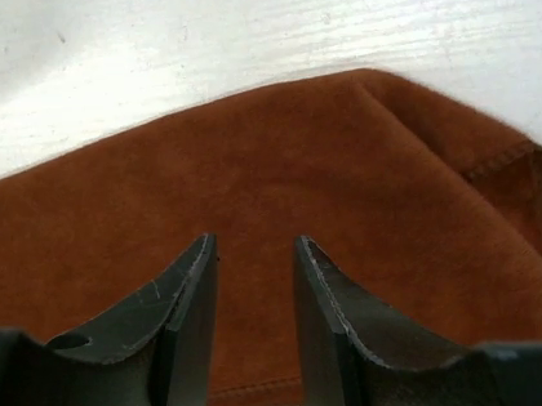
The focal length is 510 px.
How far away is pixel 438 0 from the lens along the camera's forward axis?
20.5 centimetres

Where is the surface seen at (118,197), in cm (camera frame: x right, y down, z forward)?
(-7.4, -0.3, 24.4)

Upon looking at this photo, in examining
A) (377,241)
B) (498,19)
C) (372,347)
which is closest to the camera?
(372,347)

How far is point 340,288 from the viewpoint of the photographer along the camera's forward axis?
0.340 ft

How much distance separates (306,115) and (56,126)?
122 millimetres

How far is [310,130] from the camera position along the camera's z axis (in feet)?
0.729

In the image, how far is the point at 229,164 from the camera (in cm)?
23.2

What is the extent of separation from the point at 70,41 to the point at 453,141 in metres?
0.179

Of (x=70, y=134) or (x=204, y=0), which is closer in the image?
(x=204, y=0)

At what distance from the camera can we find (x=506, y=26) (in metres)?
0.203

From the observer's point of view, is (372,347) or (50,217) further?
(50,217)

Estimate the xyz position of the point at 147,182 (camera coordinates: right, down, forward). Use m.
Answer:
(-0.059, -0.010, 0.240)

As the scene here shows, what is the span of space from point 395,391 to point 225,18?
7.98 inches

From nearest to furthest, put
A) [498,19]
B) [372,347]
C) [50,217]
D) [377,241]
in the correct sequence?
[372,347] → [498,19] → [377,241] → [50,217]

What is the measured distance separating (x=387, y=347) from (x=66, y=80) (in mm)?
215

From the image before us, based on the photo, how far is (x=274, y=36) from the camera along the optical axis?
0.716ft

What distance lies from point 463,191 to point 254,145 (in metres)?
0.092

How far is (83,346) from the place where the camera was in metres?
0.070

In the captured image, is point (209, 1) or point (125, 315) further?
point (209, 1)

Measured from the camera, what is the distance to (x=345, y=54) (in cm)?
21.5

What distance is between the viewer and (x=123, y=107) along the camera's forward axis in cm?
23.6

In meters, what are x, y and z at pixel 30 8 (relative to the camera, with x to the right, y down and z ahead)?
(-0.114, -0.092, 0.232)
